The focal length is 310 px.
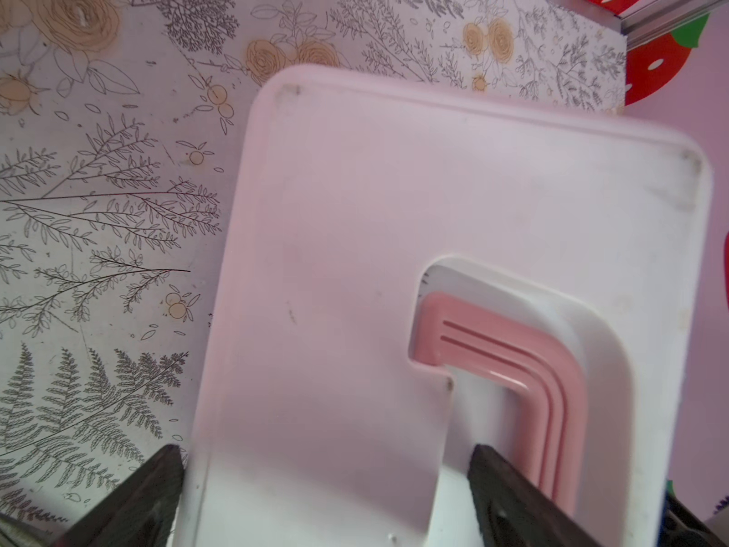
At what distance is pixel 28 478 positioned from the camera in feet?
0.486

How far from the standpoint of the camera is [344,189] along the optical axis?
93 millimetres

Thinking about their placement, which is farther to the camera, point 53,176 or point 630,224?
point 53,176

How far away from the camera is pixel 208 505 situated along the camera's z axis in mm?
80

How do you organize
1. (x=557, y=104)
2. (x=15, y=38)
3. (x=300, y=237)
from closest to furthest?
(x=300, y=237)
(x=15, y=38)
(x=557, y=104)

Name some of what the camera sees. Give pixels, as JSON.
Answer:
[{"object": "pink handle", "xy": [519, 360]}]

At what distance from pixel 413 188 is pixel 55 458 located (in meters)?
0.240

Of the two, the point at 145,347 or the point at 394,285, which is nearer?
the point at 394,285

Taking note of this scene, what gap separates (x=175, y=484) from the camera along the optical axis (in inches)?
3.15

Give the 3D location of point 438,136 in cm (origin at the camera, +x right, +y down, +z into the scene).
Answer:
(2.2, -3.9, 9.8)

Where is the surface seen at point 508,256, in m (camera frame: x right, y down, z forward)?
(0.043, -0.004, 0.099)

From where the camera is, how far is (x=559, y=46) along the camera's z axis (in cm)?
39.5

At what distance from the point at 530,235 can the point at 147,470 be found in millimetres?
126

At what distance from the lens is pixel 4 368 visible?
0.142 meters

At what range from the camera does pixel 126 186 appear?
17.1 cm

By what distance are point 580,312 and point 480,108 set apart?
67 millimetres

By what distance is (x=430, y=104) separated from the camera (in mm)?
98

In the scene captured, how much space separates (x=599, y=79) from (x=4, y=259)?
622 millimetres
